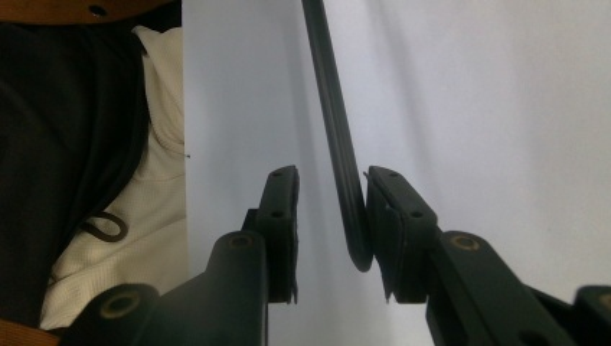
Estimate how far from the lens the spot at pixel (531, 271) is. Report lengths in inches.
5.6
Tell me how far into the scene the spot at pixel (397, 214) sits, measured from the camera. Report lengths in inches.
2.9
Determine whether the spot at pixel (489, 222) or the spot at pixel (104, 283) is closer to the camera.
spot at pixel (489, 222)
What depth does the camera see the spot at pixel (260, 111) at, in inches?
6.6
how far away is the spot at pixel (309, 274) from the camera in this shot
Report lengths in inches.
6.3
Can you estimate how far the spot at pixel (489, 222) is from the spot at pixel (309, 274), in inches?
3.6
